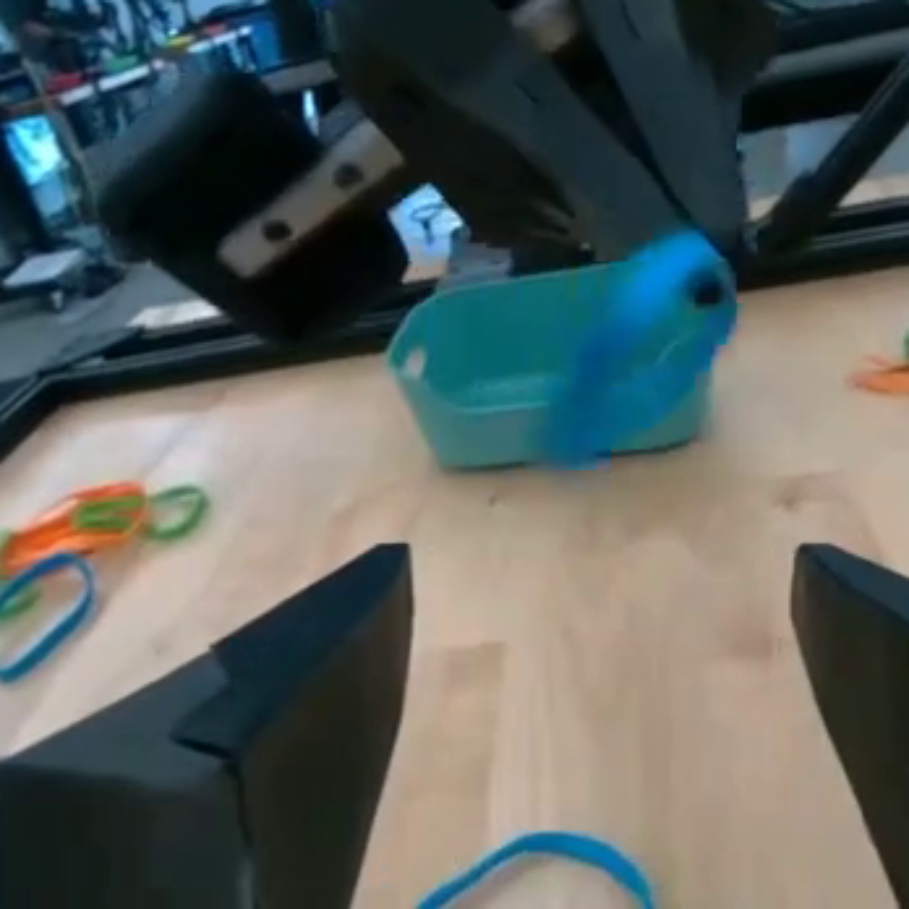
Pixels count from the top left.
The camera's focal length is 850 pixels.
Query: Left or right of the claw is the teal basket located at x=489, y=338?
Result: Left
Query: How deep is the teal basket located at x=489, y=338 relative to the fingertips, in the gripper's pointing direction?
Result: 13.9 inches
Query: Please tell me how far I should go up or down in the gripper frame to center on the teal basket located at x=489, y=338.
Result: Down by 1.8 inches
